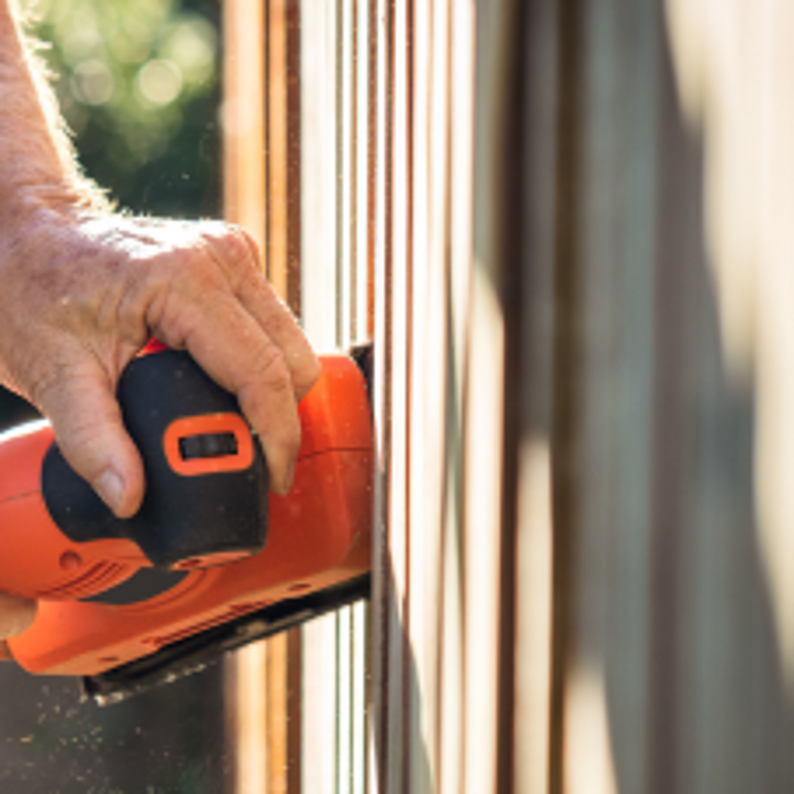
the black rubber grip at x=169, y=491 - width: 5.8 cm
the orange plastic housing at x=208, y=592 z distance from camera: 52.7 cm
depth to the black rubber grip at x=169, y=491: 45.9 cm
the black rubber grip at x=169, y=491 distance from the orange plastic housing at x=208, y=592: 7.6 cm
